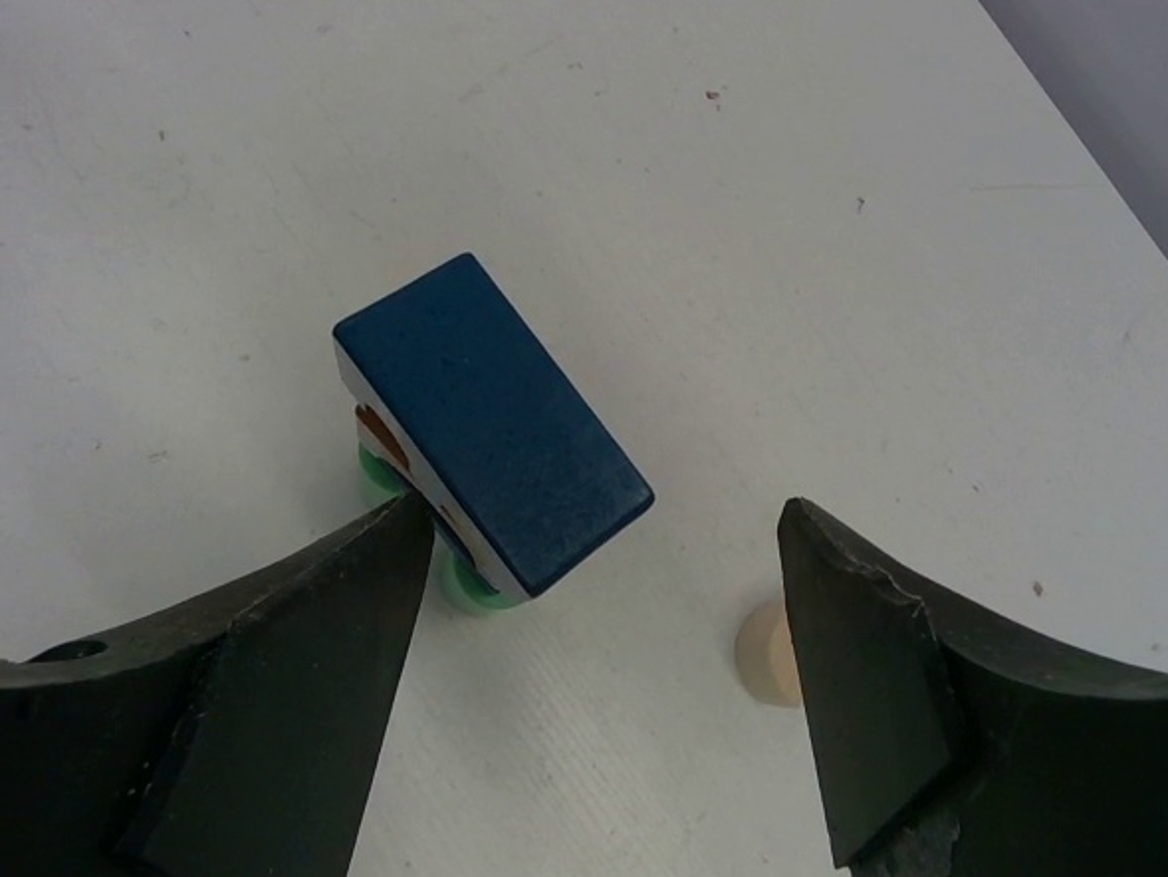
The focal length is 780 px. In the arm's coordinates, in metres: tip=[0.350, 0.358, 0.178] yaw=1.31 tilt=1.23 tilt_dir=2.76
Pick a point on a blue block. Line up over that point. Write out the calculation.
Blue block: at (478, 417)
Spot straight below the gripper: (602, 516)
Offset right in the picture ≈ -0.026 m
Offset up in the picture ≈ 0.014 m
Picture right, in the arm's axes = (cos(yaw), sin(yaw)) = (cos(1.31), sin(1.31)) = (0.258, 0.966)
Picture up, in the arm's axes = (-sin(yaw), cos(yaw)) = (-0.966, 0.258)
Move = offset right × picture right + offset up × picture up = -0.026 × (0.258, 0.966) + 0.014 × (-0.966, 0.258) = (-0.020, -0.022) m
Target = tip + move = (0.350, 0.358) + (-0.020, -0.022) = (0.330, 0.336) m
Distance to move = √((-0.020)² + (-0.022)²) = 0.030 m
Already lined up (within 0.02 m)? 0.030 ≥ 0.02, so no
